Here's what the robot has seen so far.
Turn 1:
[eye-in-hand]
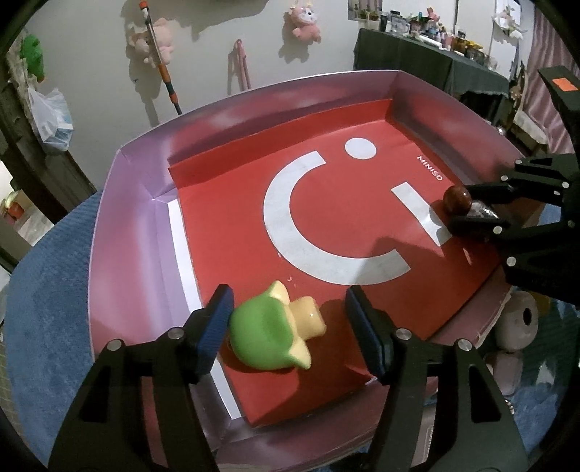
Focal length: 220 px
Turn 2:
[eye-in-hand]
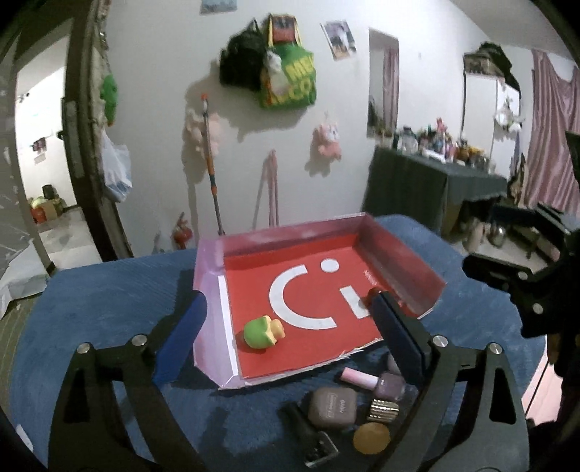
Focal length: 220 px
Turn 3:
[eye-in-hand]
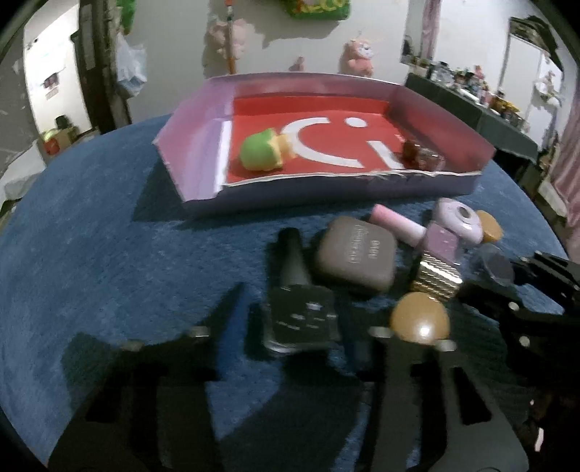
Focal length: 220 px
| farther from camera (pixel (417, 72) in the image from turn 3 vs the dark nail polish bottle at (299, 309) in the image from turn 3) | Pixel (417, 72) in the image from turn 3. |
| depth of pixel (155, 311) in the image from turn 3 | 112 millimeters. |
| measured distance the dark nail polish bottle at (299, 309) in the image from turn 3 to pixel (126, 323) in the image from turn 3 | 108 millimeters. |
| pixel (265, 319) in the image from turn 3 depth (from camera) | 99 millimeters. |
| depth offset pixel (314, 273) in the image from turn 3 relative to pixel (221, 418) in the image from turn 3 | 51 millimeters. |
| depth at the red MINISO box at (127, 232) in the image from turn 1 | 128 millimeters. |
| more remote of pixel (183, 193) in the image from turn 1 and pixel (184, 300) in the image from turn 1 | Pixel (183, 193) in the image from turn 1. |
